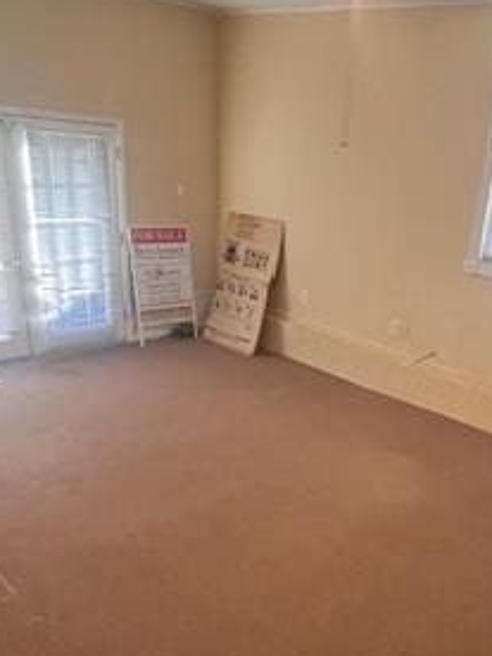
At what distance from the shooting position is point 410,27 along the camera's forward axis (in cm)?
445

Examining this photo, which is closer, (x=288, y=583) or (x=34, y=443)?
(x=288, y=583)

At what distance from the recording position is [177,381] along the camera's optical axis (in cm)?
512

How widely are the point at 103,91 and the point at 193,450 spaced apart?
318 cm

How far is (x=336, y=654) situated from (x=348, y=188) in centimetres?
376

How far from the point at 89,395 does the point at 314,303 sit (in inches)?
81.1

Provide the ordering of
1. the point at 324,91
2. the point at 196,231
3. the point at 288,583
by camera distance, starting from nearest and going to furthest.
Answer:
the point at 288,583
the point at 324,91
the point at 196,231

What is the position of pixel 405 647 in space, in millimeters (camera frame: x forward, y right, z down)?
(2259, 660, 1343)

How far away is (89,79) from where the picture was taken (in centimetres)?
539

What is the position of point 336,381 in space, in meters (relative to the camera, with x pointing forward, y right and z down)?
(5.20, 0.83, 0.50)

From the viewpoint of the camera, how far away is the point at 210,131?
6152 millimetres

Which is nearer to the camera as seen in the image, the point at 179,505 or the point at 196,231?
the point at 179,505

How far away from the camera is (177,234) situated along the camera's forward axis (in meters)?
6.13

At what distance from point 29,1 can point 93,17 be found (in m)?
0.47

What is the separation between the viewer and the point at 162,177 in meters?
5.97

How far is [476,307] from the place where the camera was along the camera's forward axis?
14.0 ft

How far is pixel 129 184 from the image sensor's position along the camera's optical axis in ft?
19.0

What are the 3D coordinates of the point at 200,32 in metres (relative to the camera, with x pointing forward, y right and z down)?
(5.90, -0.30, -2.56)

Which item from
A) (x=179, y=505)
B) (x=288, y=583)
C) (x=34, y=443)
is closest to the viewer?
(x=288, y=583)

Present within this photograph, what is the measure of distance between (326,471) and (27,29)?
3.88 meters

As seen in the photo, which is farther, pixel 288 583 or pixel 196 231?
pixel 196 231

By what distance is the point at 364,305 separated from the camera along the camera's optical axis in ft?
16.6

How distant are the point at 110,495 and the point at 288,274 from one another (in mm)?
2923
